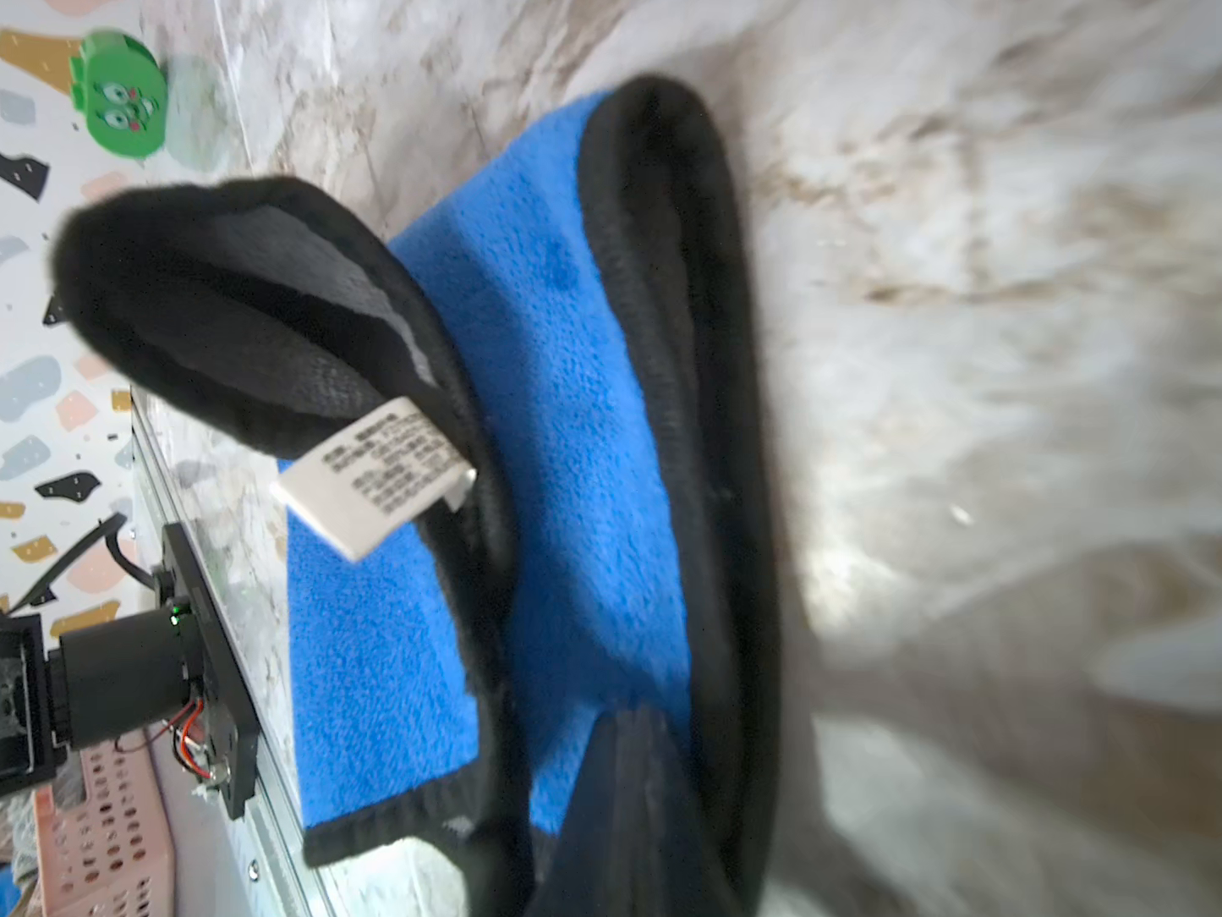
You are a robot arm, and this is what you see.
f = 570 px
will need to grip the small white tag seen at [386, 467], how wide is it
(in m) 0.023 m
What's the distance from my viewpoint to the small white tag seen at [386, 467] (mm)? 87 mm
